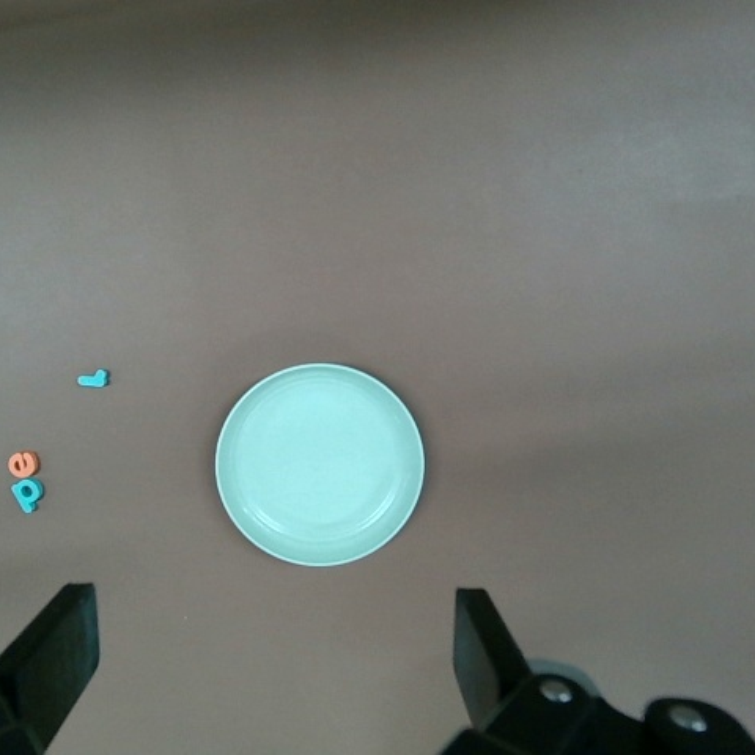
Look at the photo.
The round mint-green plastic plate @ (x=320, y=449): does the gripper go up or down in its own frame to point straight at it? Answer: It's down.
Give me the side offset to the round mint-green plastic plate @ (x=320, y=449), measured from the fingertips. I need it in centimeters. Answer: Just about 1.3 cm to the right.
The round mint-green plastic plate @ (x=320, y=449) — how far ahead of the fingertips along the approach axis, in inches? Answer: Around 16.9 in forward.
